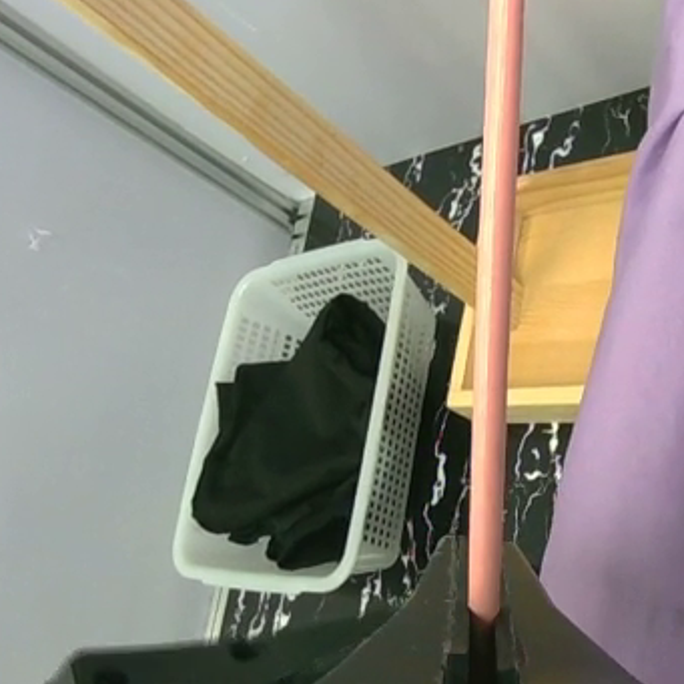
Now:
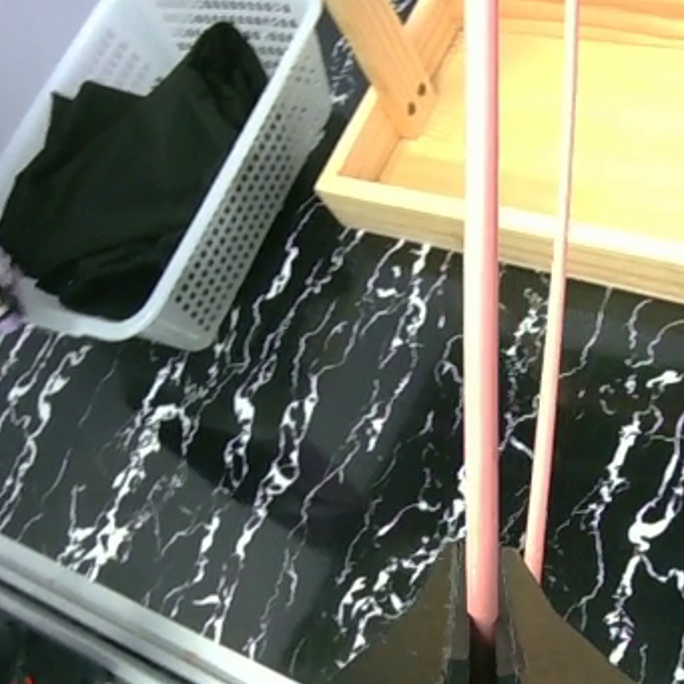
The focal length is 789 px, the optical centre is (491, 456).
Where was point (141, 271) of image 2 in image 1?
[332, 526]
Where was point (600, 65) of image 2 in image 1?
hidden
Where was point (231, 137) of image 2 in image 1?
[368, 385]
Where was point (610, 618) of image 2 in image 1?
out of view
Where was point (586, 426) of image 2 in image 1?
out of view
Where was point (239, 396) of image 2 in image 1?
hidden
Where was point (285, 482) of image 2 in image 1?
hidden
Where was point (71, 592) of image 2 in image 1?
out of view
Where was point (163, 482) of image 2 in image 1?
out of view
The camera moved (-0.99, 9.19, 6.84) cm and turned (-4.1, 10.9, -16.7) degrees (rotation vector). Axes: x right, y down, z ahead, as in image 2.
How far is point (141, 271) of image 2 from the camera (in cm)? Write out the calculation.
Match in image 1: (332, 526)
Lens distortion: small
Without the rotation = (332, 526) rotated by (4.1, -10.9, 16.7) degrees = (164, 398)
Parallax in y = 398 - 271 = 127 px
Pixels from centre = 398 - 456 = -58 px
Depth = (focal length * move down - pixels from centre * move ahead) / parallax = (789 * 9.19 - (-58) * 6.84) / 127 = (7250.91 - (-396.72)) / 127 = 7647.63 / 127 = 60.2 cm
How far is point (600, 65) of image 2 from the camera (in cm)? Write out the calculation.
Match in image 1: hidden, so can't triangulate
Depth by eye ~ 65.6 cm
